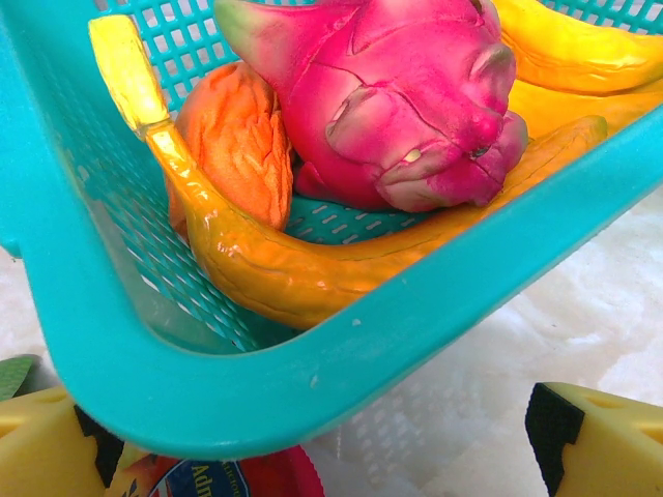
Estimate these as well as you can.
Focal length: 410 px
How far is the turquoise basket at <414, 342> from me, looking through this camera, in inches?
~2.4 inches
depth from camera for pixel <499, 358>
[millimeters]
~164 millimeters
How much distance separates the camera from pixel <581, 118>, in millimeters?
~187 millimeters
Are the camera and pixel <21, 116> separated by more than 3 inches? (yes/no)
yes
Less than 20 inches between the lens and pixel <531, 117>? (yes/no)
yes
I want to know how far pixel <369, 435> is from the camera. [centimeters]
~15.0 centimeters
